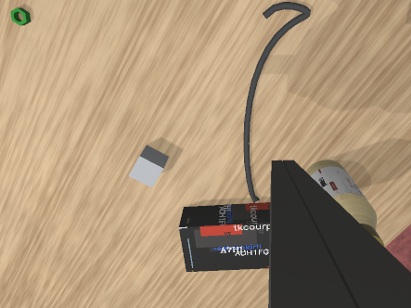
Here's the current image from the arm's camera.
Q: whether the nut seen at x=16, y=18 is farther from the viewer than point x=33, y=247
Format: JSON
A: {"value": false}
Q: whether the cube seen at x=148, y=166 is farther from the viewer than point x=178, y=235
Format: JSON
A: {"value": false}
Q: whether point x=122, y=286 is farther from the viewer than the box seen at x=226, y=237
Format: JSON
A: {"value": true}
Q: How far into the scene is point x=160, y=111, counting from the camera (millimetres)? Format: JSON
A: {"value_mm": 305}
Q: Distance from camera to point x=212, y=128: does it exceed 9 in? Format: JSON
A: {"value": true}
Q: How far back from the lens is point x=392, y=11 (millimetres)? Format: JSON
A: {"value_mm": 247}
